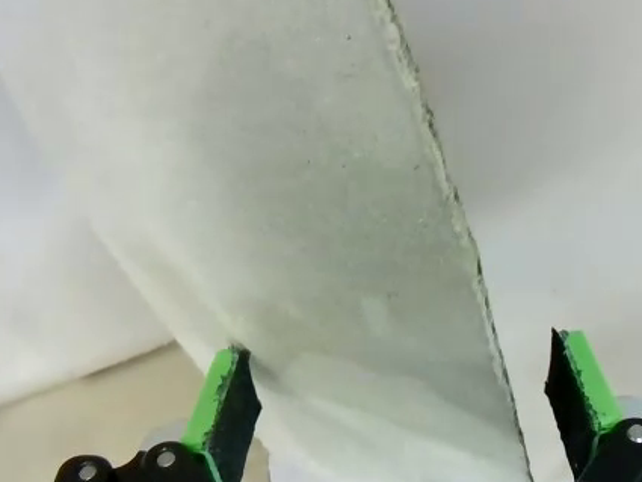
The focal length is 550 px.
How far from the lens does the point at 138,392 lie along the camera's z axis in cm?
29.2

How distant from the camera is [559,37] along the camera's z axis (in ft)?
0.794

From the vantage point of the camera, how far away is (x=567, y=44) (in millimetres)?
245

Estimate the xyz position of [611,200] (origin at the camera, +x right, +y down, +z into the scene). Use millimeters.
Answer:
(173, -24, 298)

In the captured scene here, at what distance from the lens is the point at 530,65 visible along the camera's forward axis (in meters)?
0.249

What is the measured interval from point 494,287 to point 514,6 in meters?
0.167

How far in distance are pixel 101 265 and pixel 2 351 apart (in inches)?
4.03

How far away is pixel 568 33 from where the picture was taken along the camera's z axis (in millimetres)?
241

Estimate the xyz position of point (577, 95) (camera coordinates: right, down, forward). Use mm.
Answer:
(133, -76, 260)

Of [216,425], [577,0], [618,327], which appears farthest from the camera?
[618,327]

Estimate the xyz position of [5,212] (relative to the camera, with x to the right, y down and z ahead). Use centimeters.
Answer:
(-16.3, -1.4, 25.1)

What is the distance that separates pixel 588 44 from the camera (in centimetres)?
24.5

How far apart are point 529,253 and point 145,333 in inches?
8.98

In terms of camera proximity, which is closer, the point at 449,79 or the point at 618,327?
the point at 449,79

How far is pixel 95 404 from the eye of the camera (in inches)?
11.70

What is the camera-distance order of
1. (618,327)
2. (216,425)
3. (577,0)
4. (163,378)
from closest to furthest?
(216,425), (577,0), (163,378), (618,327)

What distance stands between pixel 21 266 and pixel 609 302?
0.371 meters

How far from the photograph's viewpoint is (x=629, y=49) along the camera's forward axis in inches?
9.74

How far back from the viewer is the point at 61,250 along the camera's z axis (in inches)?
10.50

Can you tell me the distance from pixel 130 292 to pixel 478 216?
0.635ft

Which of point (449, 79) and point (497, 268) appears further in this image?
point (497, 268)

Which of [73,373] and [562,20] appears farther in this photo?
[73,373]

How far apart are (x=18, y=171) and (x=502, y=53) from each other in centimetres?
24.2
